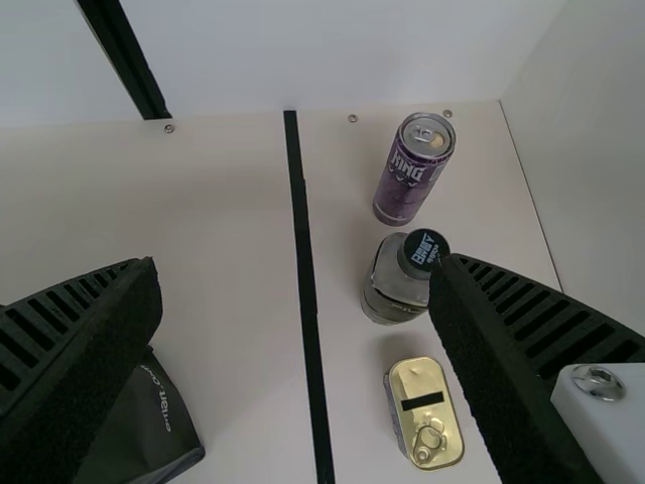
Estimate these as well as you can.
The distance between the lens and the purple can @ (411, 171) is 0.387 metres.
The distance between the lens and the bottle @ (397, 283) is 0.340 metres.
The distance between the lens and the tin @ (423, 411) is 0.381 metres.
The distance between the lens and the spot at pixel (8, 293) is 0.449 metres.
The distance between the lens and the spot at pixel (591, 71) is 0.415 metres.
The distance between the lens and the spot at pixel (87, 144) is 0.527 metres.
